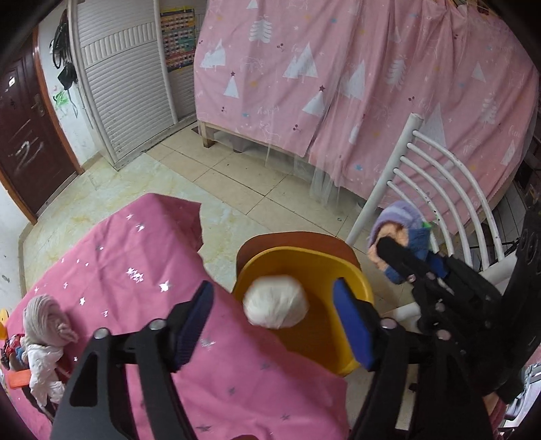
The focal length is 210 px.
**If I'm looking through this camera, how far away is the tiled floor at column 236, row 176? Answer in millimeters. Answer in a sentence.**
The tiled floor at column 236, row 176 sits 1402 mm from the camera.

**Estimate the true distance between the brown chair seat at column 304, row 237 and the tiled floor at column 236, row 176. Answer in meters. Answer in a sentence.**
The actual distance between the brown chair seat at column 304, row 237 and the tiled floor at column 236, row 176 is close to 0.933 m.

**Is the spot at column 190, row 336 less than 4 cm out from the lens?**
No

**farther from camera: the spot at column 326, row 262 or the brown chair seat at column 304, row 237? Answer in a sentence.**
Between the spot at column 326, row 262 and the brown chair seat at column 304, row 237, the object deeper in the scene is the brown chair seat at column 304, row 237.

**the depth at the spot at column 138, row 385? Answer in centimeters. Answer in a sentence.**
The estimated depth of the spot at column 138, row 385 from the camera is 12.7 cm.

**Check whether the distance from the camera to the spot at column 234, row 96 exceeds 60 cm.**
Yes

